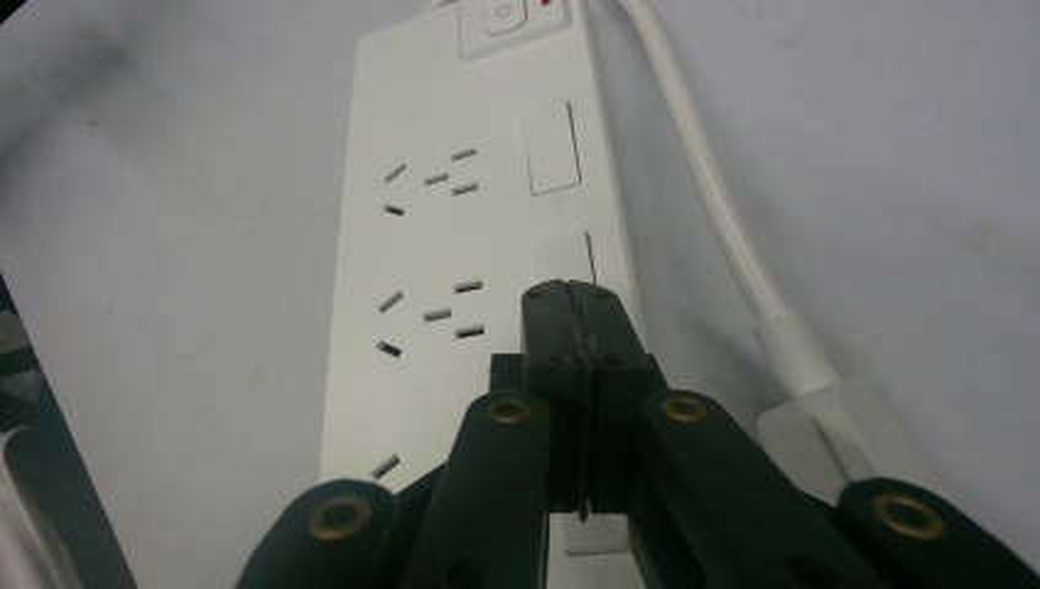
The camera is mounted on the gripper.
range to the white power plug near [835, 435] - 9.1 cm
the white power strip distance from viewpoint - 15.4 cm
